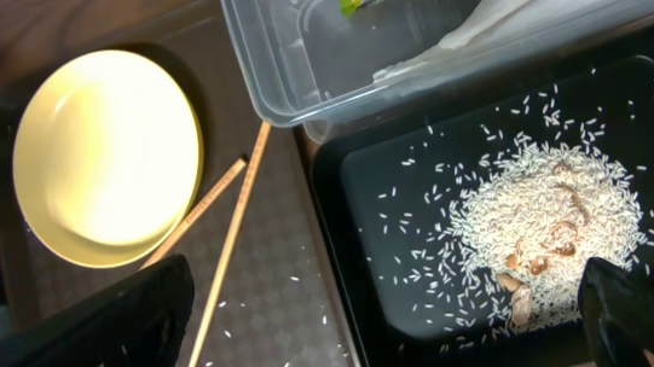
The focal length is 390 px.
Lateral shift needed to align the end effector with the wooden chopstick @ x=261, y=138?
Left: 102 millimetres.
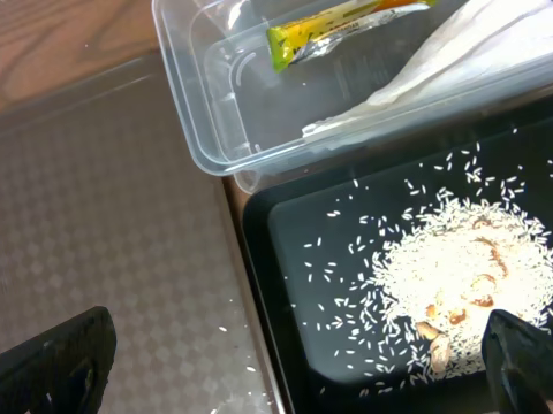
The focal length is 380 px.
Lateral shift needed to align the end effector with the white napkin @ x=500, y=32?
Right: 151 millimetres.
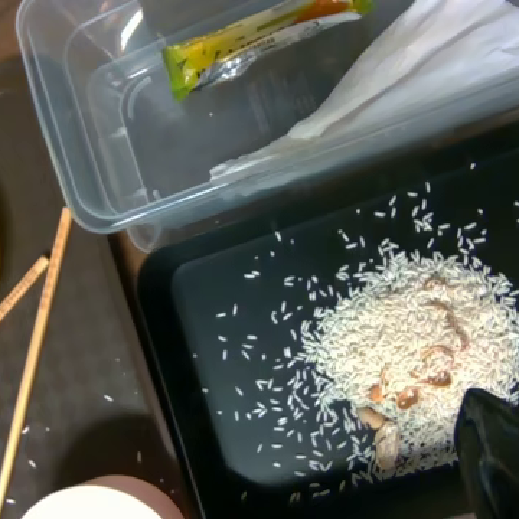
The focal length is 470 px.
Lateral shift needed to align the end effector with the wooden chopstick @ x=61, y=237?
Left: 114 millimetres.
